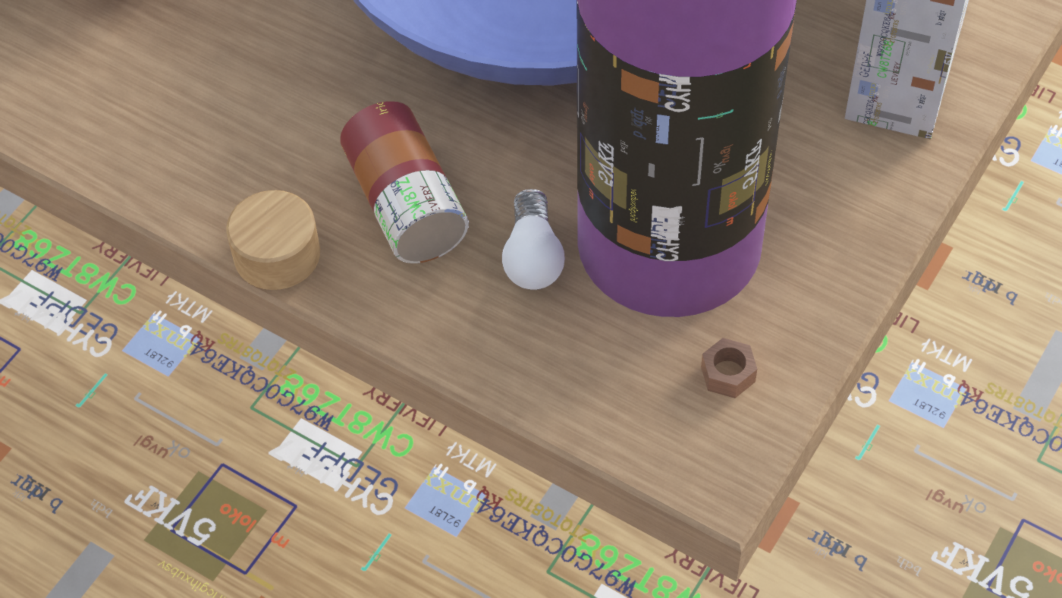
- How far would I have to move to get from the bulb near column 532, row 243 to the point at column 707, row 60 in a straight line?
- roughly 14.7 cm
- How far would I have to move to get from the cylinder near column 273, row 240 to the nut near column 732, row 354 in a straight line?
- roughly 18.8 cm
- How far would I have to move to get from the battery near column 403, row 182 to the point at column 222, row 35 in a straight line?
- roughly 14.2 cm
- How far would I have to move to get from the point at column 17, row 334 to the point at column 450, row 214 in a straight line?
- roughly 84.5 cm
- How far would I have to move to get from the point at column 617, row 247 to the point at column 741, row 234 in a straight line?
- roughly 4.8 cm
- I'd like the distance from the camera to the nut near column 732, row 354.
- roughly 75.3 cm
- Tell me the distance between the camera and the battery near column 403, row 182.
- roughly 76.8 cm
- Distance from camera to the point at column 539, row 479 minus distance to the cylinder near column 273, row 240: what is it?
- roughly 67.3 cm
